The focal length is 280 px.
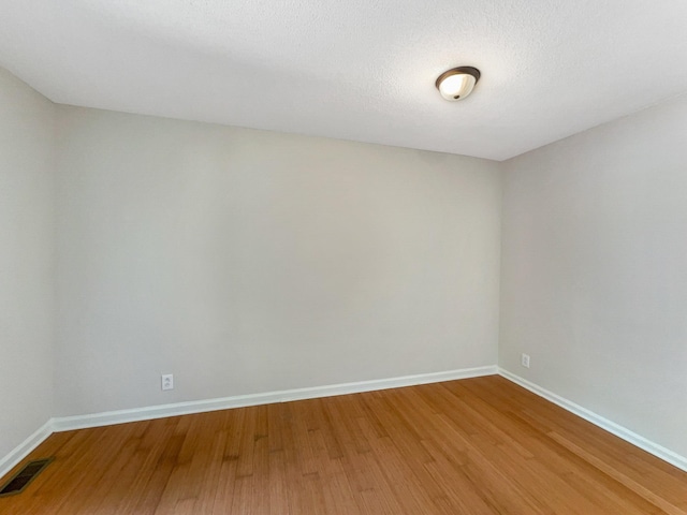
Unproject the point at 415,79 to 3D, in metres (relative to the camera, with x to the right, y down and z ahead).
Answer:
(0.43, -1.05, 1.68)

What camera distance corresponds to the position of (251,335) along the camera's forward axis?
241 centimetres

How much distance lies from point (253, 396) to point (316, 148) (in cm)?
223

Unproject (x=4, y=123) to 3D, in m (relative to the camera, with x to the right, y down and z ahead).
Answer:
(-1.95, -0.77, 1.63)

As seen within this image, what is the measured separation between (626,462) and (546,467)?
0.54 m

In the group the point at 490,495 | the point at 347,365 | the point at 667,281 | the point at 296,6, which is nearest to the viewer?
the point at 296,6

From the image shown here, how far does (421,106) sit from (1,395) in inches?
124

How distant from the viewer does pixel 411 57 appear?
1.49 metres

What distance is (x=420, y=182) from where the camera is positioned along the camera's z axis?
2838 mm

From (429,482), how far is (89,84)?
3156 millimetres

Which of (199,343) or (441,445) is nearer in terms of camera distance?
(441,445)

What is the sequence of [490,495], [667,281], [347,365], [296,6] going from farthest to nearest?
[347,365], [667,281], [490,495], [296,6]

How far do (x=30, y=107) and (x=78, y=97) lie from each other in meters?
0.27

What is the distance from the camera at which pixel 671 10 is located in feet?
3.85

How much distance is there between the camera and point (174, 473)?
1.70m

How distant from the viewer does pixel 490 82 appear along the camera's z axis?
5.51 feet

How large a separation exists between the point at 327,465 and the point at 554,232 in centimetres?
262

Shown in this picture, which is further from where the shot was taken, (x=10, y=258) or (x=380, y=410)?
(x=380, y=410)

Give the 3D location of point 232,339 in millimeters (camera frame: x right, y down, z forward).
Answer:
(-930, 687, 2371)

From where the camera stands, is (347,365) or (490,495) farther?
(347,365)

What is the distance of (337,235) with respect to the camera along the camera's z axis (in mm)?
2592

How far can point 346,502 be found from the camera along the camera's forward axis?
1.49m

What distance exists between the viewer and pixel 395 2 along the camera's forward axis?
1.16 m
